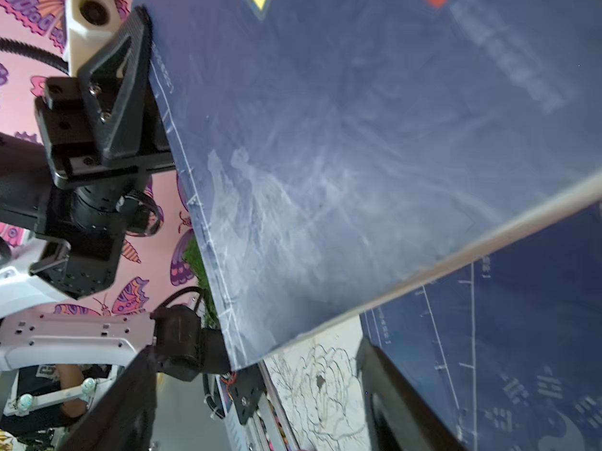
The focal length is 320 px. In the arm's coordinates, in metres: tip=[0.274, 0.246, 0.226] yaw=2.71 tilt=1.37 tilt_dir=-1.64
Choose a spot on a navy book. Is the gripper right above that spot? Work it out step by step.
Navy book: pixel (353, 100)
Spot straight below the gripper: (561, 404)
Error right in the picture ≈ 0.065 m (measured parallel to the ground, though from here the point appears left of the landing spot)
Error up in the picture ≈ 0.036 m
Picture right, in the arm's axes = (cos(yaw), sin(yaw)) = (cos(2.71), sin(2.71)) = (-0.908, 0.418)
Picture up, in the arm's axes = (-sin(yaw), cos(yaw)) = (-0.418, -0.908)
Move = error right × picture right + error up × picture up = 0.065 × (-0.908, 0.418) + 0.036 × (-0.418, -0.908) = (-0.074, -0.006) m
New position = tip + move = (0.274, 0.246) + (-0.074, -0.006) = (0.200, 0.240) m
Length of the move = √((-0.074)² + (-0.006)²) = 0.074 m
Lined up (within 0.02 m)? 0.074 ≥ 0.02, so no
